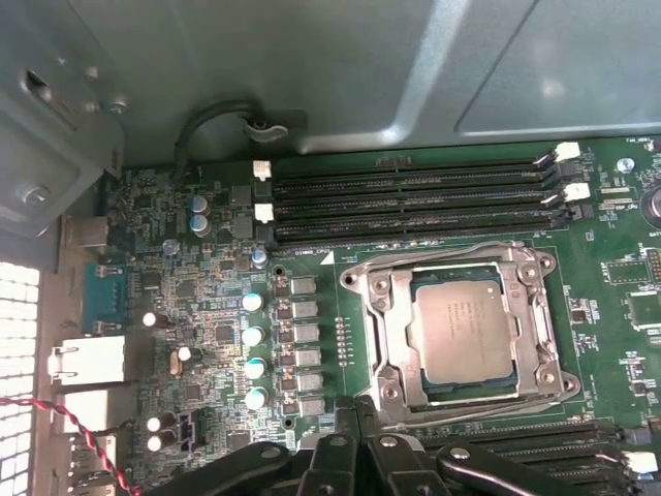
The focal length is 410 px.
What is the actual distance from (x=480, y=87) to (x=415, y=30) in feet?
0.144

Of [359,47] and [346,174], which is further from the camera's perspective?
[346,174]

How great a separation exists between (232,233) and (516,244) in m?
0.133

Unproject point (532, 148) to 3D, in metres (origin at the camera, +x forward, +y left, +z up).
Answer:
(0.206, -0.102, 0.053)

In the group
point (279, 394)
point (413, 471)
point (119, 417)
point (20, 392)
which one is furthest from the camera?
point (279, 394)

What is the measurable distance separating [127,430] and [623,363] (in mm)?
220

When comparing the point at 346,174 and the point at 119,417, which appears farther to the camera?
the point at 346,174

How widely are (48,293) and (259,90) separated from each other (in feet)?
0.365

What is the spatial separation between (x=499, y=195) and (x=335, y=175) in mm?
81

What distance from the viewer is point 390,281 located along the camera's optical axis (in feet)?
0.602

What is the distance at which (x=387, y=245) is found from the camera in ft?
0.633

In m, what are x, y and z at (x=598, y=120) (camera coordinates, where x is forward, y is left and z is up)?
(0.197, -0.130, 0.065)

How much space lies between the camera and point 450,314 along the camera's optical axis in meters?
0.179

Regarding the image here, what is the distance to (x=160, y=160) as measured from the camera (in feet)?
0.644

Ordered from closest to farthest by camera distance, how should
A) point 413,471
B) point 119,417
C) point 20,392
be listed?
point 413,471, point 20,392, point 119,417

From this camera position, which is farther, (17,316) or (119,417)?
(119,417)

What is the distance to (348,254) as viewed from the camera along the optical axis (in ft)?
0.630

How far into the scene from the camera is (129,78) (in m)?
0.138

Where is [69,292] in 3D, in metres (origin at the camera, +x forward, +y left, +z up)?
(0.164, 0.106, -0.016)

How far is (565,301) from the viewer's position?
0.191 metres

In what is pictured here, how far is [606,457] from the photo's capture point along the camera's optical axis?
0.558ft

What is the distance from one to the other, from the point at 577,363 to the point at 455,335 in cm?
6.1

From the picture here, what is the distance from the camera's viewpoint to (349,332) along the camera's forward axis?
0.605ft
